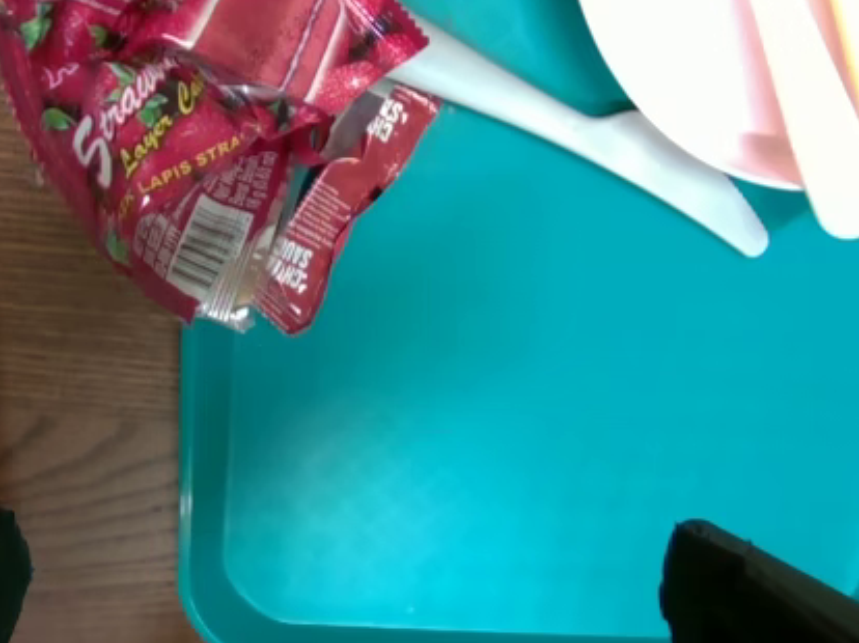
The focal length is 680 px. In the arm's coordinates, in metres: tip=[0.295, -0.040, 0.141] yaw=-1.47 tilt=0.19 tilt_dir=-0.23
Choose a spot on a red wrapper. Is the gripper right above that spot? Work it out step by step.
Red wrapper: at (291, 17)
Where the gripper would land: (319, 299)
Gap right in the image ≈ -0.009 m
Gap up in the image ≈ 0.083 m
Image right, in the arm's axes = (cos(yaw), sin(yaw)) = (cos(-1.47), sin(-1.47)) = (0.101, -0.995)
Image up, in the arm's axes = (-sin(yaw), cos(yaw)) = (0.995, 0.101)
Move = gap right * image right + gap up * image up = -0.009 * (0.101, -0.995) + 0.083 * (0.995, 0.101) = (0.082, 0.017) m
New position = tip + move = (0.295, -0.040) + (0.082, 0.017) = (0.377, -0.023) m
Length of the move = sqrt(0.082^2 + 0.017^2) = 0.084 m
Lined up (within 0.02 m)? 0.084 >= 0.02, so no
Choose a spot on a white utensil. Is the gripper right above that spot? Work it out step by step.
White utensil: at (830, 146)
Where the gripper would land: (319, 299)
Gap right in the image ≈ 0.152 m
Gap up in the image ≈ 0.052 m
Image right, in the arm's axes = (cos(yaw), sin(yaw)) = (cos(-1.47), sin(-1.47)) = (0.101, -0.995)
Image up, in the arm's axes = (-sin(yaw), cos(yaw)) = (0.995, 0.101)
Move = gap right * image right + gap up * image up = 0.152 * (0.101, -0.995) + 0.052 * (0.995, 0.101) = (0.067, -0.146) m
New position = tip + move = (0.295, -0.040) + (0.067, -0.146) = (0.362, -0.186) m
Length of the move = sqrt(0.067^2 + (-0.146)^2) = 0.161 m
Lined up (within 0.02 m)? 0.161 >= 0.02, so no
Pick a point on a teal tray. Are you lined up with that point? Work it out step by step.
Teal tray: at (567, 380)
Where the gripper would land: (319, 299)
Gap right in the image ≈ 0.093 m
Gap up in the image ≈ -0.036 m
Image right, in the arm's axes = (cos(yaw), sin(yaw)) = (cos(-1.47), sin(-1.47)) = (0.101, -0.995)
Image up, in the arm's axes = (-sin(yaw), cos(yaw)) = (0.995, 0.101)
Move = gap right * image right + gap up * image up = 0.093 * (0.101, -0.995) + (-0.036) * (0.995, 0.101) = (-0.026, -0.096) m
New position = tip + move = (0.295, -0.040) + (-0.026, -0.096) = (0.269, -0.136) m
Length of the move = sqrt((-0.026)^2 + (-0.096)^2) = 0.099 m
Lined up (within 0.02 m)? 0.099 >= 0.02, so no
